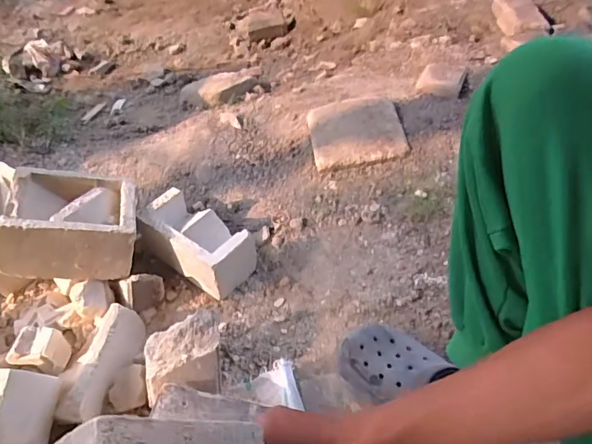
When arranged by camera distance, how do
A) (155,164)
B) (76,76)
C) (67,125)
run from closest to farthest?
(155,164)
(67,125)
(76,76)

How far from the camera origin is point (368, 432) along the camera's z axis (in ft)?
1.276

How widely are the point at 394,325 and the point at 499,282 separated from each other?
32.0 cm

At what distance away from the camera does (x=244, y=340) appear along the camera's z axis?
2.472ft

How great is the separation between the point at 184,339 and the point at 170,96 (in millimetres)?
1167

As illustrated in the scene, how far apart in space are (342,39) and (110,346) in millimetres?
1357

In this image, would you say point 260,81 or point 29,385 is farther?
point 260,81

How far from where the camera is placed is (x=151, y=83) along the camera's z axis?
169.5 centimetres

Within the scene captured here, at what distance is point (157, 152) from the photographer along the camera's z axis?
1074mm

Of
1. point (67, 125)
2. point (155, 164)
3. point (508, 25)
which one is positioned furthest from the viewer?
point (67, 125)

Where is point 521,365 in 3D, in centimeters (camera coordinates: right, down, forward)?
(17.2, 11.0, 34.9)

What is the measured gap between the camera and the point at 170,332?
66.6 centimetres

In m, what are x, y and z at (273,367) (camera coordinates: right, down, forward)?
(-0.035, 0.223, 0.702)

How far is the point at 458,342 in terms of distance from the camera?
0.531 metres

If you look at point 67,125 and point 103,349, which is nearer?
point 103,349

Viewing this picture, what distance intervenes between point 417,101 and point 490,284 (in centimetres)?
70.8

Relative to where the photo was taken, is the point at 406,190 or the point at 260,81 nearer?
the point at 406,190

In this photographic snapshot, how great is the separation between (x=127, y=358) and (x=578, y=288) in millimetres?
609

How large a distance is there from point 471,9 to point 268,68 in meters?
0.718

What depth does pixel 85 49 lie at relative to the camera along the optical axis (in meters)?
1.848

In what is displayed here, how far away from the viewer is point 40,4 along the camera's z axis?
2.081m

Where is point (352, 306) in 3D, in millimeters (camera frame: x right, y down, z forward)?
(95, 142, 771)

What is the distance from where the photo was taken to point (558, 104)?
363mm
